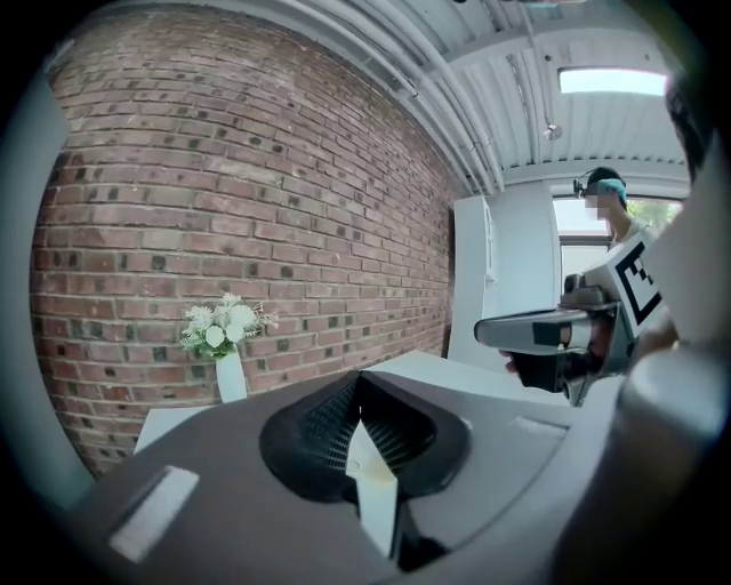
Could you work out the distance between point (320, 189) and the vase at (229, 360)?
Going straight from point (320, 189) to the vase at (229, 360) covers 617 millimeters.
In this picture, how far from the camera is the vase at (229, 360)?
In camera coordinates, the vase at (229, 360) has a depth of 352 millimeters.
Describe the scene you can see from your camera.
The view is a wide fisheye shot of a bright room with a long wall on the left and white beams and pipes across the ceiling. White flowers stand in a vase near the wall, and dark gripper fingers are in the foreground. On the right, a person wearing headgear is near a window, with another gripper device in front of them.
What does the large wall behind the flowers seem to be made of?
It seems to be made of reddish bricks with pale mortar between them.
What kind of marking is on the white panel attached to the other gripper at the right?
A black-and-white square fiducial marker
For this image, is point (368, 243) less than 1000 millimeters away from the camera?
yes
